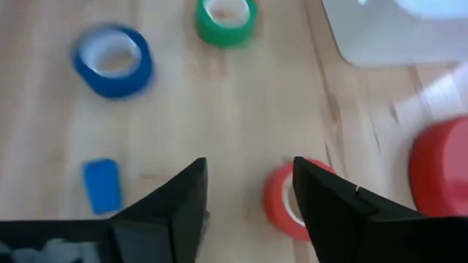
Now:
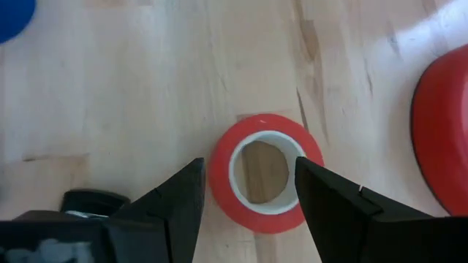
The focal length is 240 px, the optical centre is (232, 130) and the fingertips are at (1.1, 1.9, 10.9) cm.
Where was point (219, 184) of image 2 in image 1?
[275, 206]
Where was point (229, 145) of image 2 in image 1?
[282, 177]
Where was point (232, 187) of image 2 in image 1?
[285, 208]
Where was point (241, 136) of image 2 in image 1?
[287, 172]
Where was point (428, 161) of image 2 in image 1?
[423, 202]
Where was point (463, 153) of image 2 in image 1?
[446, 196]
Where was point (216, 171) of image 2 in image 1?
[272, 196]
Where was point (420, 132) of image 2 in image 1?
[415, 180]
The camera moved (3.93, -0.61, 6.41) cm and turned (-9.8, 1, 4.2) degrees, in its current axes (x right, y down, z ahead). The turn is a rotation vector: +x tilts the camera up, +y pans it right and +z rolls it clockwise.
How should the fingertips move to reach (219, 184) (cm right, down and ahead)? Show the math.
Match in image 1: (275, 206)
Lens distortion: small
Without the rotation = (275, 206) rotated by (9.8, -1, -4.2) degrees = (273, 160)
Parallax in x = 273 − 219 = 54 px
Pixels from centre = 273 − 232 = 41 px
Depth = (focal length × move right − pixels from centre × move ahead) ÷ parallax = (240 × 3.93 − 41 × 6.41) ÷ 54 = (943.2 − 262.81) ÷ 54 = 680.39 ÷ 54 = 12.6 cm
Right of the camera = (x − centre x) × depth ÷ focal length = (219 − 232) × 12.6 ÷ 240 = -0.7 cm
Down from the camera = (y − centre y) × depth ÷ focal length = (184 − 130) × 12.6 ÷ 240 = 2.8 cm
Offset = (right, down, depth) − fingertips = (-0.7, 2.8, 12.6) − (1.1, 1.9, 10.9) = (-1.8, 0.9, 1.7) cm
Between the fingers? maybe
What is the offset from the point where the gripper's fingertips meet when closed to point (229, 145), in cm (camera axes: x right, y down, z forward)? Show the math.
Match in image 1: (282, 177)
Lens distortion: small
Without the rotation = (282, 177) rotated by (9.8, -1, -4.2) degrees = (279, 132)
Parallax in x = 279 − 229 = 50 px
Pixels from centre = 279 − 232 = 47 px
Depth = (focal length × move right − pixels from centre × move ahead) ÷ parallax = (240 × 3.93 − 47 × 6.41) ÷ 50 = (943.2 − 301.27) ÷ 50 = 641.93 ÷ 50 = 12.8 cm
Right of the camera = (x − centre x) × depth ÷ focal length = (229 − 232) × 12.8 ÷ 240 = -0.2 cm
Down from the camera = (y − centre y) × depth ÷ focal length = (145 − 130) × 12.8 ÷ 240 = 0.8 cm
Offset = (right, down, depth) − fingertips = (-0.2, 0.8, 12.8) − (1.1, 1.9, 10.9) = (-1.3, -1.1, 1.9) cm
Between the fingers? no
